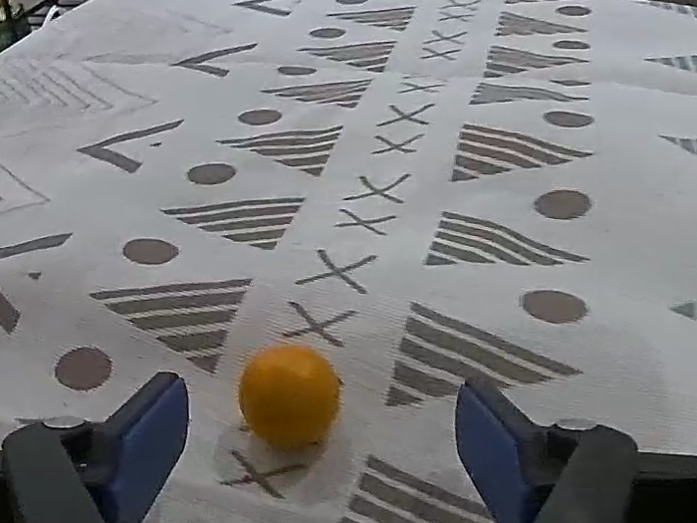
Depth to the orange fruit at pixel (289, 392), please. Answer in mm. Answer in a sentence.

Relative to the camera, the orange fruit at pixel (289, 392) sits at a depth of 170mm.

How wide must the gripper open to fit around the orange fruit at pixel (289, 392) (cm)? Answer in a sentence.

Side to side, the width of the orange fruit at pixel (289, 392) is about 2.4cm.

